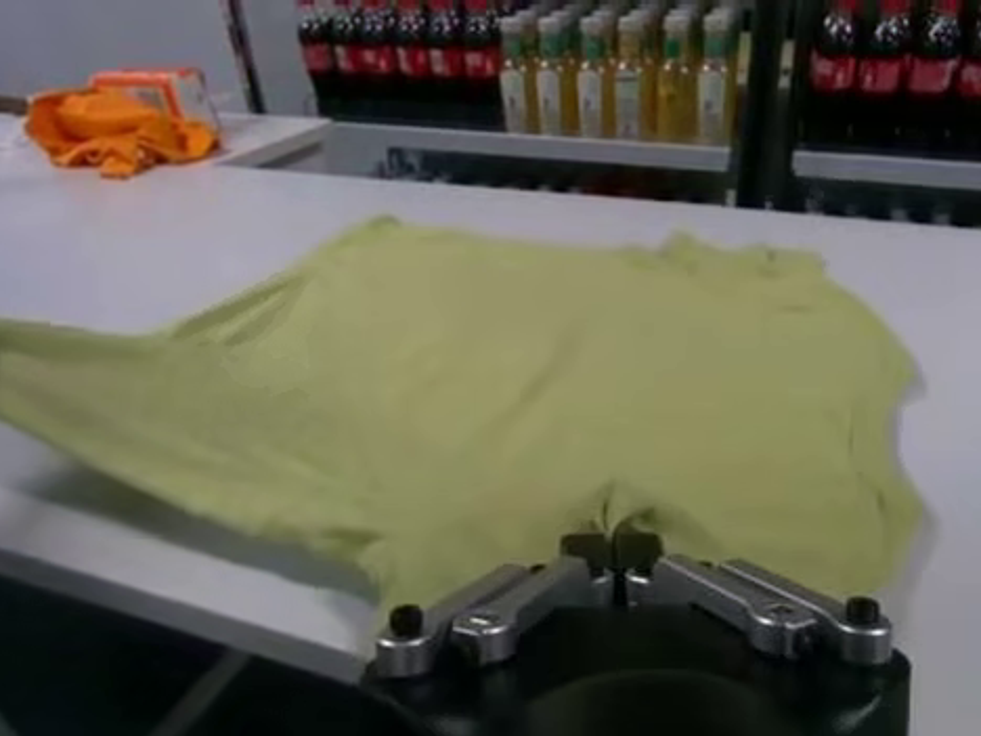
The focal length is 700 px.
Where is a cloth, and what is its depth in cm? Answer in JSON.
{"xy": [464, 395], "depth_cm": 45.7}
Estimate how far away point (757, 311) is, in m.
0.541
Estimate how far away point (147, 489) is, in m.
0.355
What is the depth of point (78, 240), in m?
0.718
